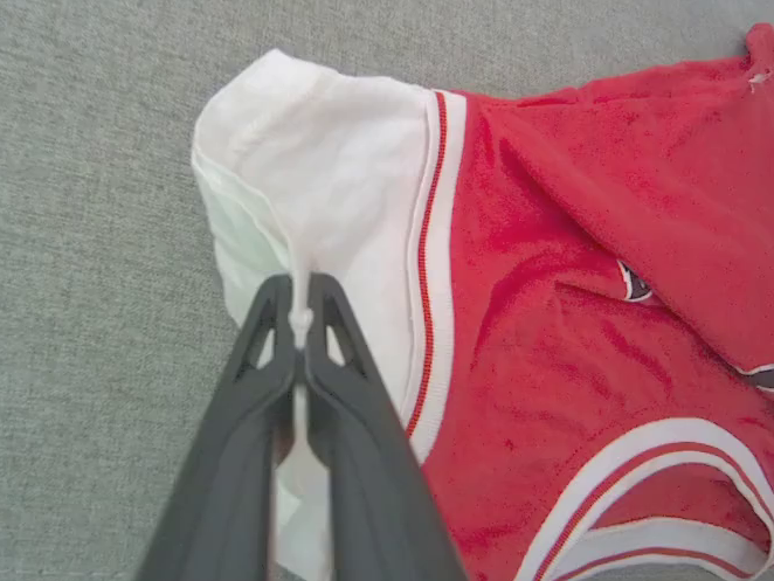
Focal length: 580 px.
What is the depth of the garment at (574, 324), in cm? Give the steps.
Actual span ≈ 19.2 cm
Opposite edges: (562, 91), (588, 575)
Span in the image = sqrt((588 - 562)^2 + (575 - 91)^2) = 485 px
Depth = focal length * actual span / span in the image = 580 * 19.2 / 485 = 23.0 cm
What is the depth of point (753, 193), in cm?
29.4
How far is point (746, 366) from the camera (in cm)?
24.7
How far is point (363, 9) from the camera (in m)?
0.211
